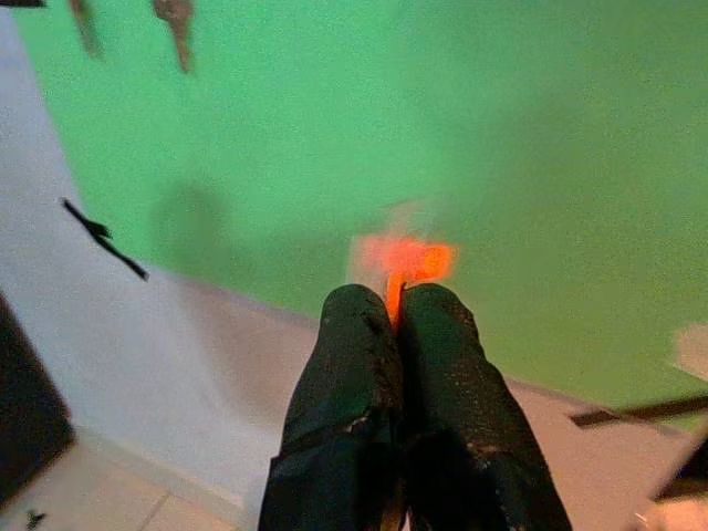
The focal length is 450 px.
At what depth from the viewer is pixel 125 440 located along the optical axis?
0.826 m

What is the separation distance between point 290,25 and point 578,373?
288 mm

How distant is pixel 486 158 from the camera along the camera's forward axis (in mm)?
253

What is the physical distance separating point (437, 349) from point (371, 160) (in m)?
0.227

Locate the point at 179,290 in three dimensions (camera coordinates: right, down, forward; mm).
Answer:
(-181, 32, 464)

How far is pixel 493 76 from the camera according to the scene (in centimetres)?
22.8

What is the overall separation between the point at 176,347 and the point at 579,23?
1.666 feet

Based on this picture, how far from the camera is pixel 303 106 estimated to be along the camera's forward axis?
28.5cm

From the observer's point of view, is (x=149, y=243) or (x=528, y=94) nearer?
(x=528, y=94)

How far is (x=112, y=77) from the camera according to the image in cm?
34.5

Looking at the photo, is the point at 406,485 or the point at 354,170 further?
the point at 354,170

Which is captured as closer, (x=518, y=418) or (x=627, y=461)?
(x=518, y=418)

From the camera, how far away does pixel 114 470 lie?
0.827 m

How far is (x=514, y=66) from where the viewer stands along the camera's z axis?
222 mm

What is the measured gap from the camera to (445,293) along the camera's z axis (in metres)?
0.091

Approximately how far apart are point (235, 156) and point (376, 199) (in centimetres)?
11.5

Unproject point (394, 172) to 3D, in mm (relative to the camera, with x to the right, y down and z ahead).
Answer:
(25, -55, 281)
